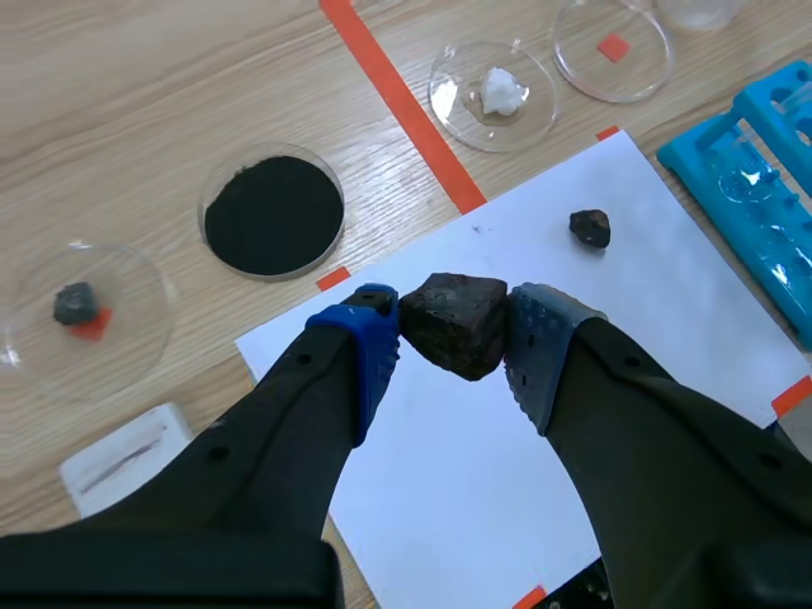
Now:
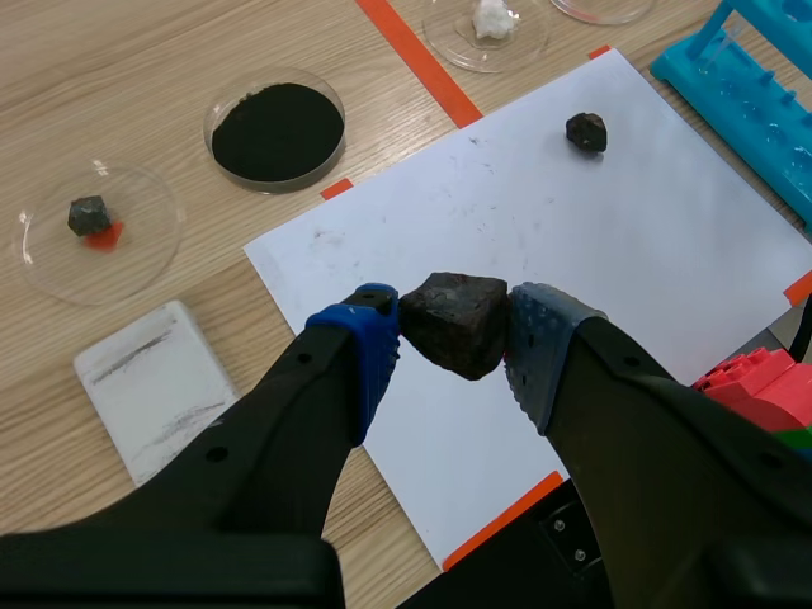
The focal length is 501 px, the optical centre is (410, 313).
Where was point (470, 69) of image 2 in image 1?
[475, 146]
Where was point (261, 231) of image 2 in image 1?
[256, 323]
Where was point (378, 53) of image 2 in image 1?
[381, 125]
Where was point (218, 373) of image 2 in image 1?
hidden
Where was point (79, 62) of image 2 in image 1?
[65, 122]
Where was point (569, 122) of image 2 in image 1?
[573, 216]
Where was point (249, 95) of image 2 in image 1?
[245, 168]
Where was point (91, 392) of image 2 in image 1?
[79, 503]
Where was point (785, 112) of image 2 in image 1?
[788, 214]
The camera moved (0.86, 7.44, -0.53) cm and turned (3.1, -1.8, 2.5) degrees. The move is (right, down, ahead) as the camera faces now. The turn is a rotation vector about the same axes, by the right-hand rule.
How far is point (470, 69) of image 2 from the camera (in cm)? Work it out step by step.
Match in image 1: (475, 146)
Lens distortion: small
Corrected for the turn = (475, 146) rotated by (-3.1, 1.8, -2.5) degrees = (483, 172)
Shift in y = 172 - 69 = 103 px
Pixels from centre = 172 - 313 = -141 px
Depth = (focal length · move down - pixels from centre · move ahead) / shift = (501 · 7.44 - (-141) · (-0.53)) / 103 = (3727.44 - 74.73) / 103 = 3652.71 / 103 = 35.5 cm
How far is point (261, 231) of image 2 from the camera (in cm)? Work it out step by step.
Match in image 1: (256, 323)
Lens distortion: small
Corrected for the turn = (256, 323) rotated by (-3.1, 1.8, -2.5) degrees = (274, 356)
Shift in y = 356 - 231 = 125 px
Pixels from centre = 356 - 313 = 43 px
Depth = (focal length · move down - pixels from centre · move ahead) / shift = (501 · 7.44 - 43 · (-0.53)) / 125 = (3727.44 - (-22.79)) / 125 = 3750.23 / 125 = 30.0 cm
